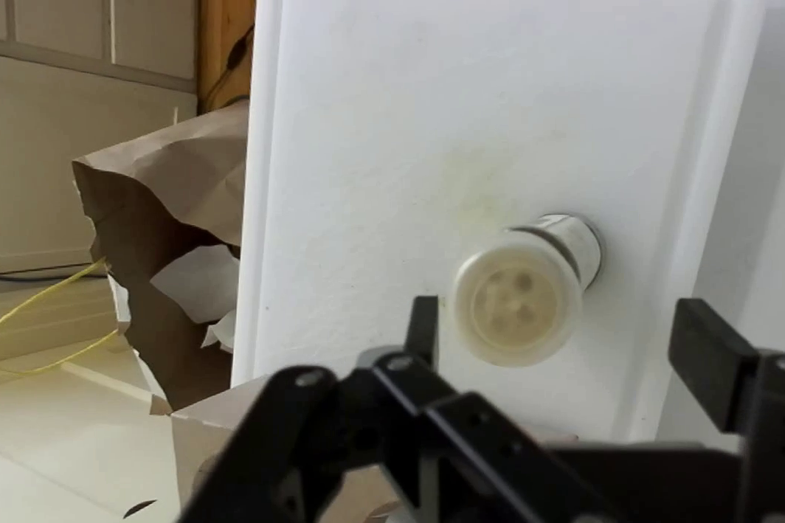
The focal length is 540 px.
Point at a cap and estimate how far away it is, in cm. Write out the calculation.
Position in the image: (516, 307)
Edges: (462, 340), (569, 264)
Size in the image = sqrt((569 - 462)^2 + (340 - 264)^2) = 131 px
True size ≈ 4.3 cm
Distance from the camera = focal length * true size / size in the image = 540 * 4.3 / 131 = 17.7 cm
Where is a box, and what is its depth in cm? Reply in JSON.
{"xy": [206, 428], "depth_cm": 29.6}
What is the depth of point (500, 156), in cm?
29.1
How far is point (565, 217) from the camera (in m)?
0.263
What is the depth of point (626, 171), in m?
0.266
